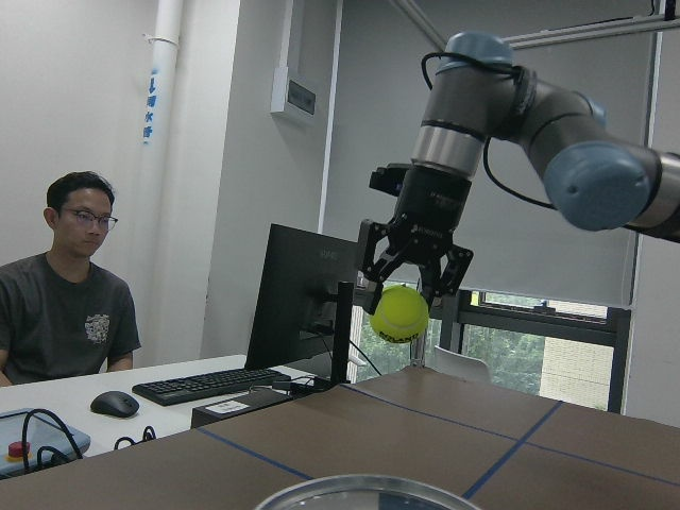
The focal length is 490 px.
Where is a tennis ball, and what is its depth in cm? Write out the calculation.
Position in the image: (400, 318)
Opposite edges: (388, 341), (414, 290)
Apparent size = √((414 − 388)² + (341 − 290)²) = 57 px
Real size ≈ 6.5 cm
Distance = focal length × real size / apparent size = 490 × 6.5 / 57 = 55.9 cm
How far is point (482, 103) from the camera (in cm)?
52.1
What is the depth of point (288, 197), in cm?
279.1
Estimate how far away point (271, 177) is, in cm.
265.1
